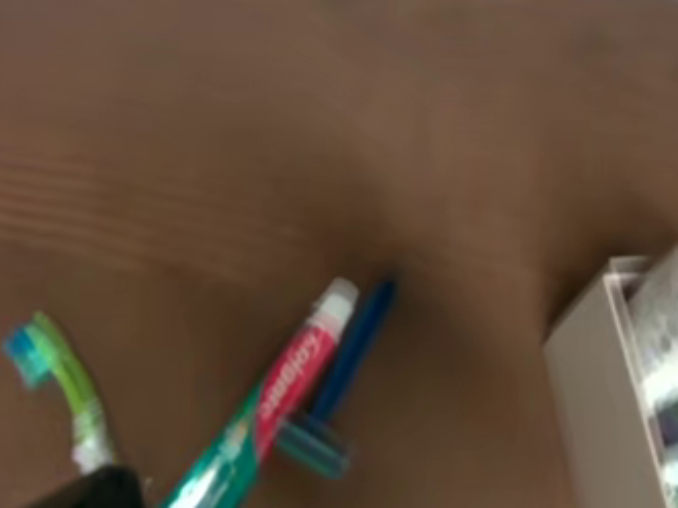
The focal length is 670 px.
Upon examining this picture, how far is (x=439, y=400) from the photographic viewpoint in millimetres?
363

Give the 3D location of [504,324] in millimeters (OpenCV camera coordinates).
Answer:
(99, 42, 388)

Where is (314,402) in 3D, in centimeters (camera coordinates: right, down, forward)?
(-1.2, 7.8, 35.4)

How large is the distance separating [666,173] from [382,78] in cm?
21.8

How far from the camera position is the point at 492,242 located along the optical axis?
1.365ft

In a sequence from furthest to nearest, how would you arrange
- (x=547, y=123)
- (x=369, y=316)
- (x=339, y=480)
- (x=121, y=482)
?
(x=547, y=123)
(x=369, y=316)
(x=339, y=480)
(x=121, y=482)

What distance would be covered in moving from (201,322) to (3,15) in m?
0.263

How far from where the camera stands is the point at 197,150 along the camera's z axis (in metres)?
0.435

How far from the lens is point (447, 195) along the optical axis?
1.417 feet

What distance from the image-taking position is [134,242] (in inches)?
15.73

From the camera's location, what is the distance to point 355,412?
356 millimetres

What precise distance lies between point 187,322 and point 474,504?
181mm

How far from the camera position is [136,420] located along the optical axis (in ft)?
1.147

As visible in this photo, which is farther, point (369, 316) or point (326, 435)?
point (369, 316)

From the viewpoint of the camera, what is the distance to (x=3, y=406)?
0.349 meters

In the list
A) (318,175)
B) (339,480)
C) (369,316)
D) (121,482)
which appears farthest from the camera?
(318,175)

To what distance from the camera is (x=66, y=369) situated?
0.354m

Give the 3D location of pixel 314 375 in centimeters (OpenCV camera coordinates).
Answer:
(-1.2, 6.3, 35.1)

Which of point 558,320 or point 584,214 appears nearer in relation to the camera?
point 558,320

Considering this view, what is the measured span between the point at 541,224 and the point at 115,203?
26.2 cm

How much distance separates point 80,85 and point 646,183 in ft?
1.265

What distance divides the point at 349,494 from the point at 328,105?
0.256 meters

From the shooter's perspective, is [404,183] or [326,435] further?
[404,183]
